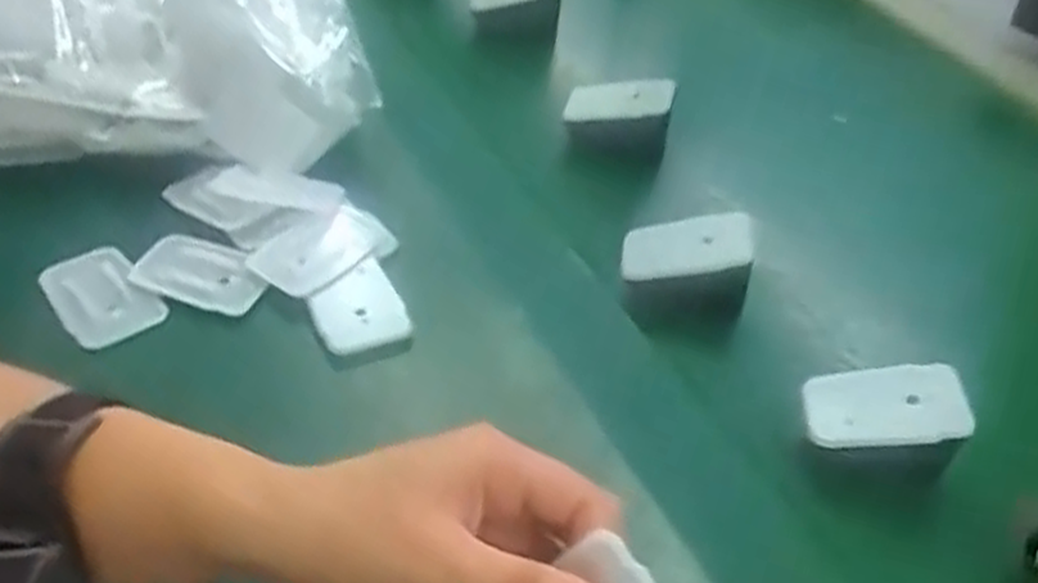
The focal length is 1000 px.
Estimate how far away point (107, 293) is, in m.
0.490
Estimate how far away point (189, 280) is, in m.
0.499
